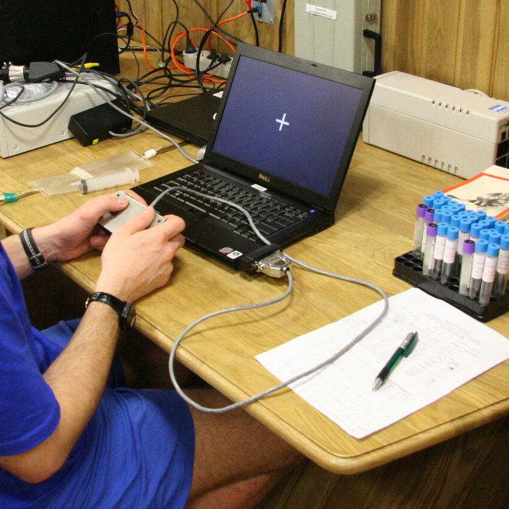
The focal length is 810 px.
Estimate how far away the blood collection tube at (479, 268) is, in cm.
109.2
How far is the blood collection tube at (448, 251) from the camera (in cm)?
114.0
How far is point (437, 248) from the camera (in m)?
1.151
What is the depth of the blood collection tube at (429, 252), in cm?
116.2
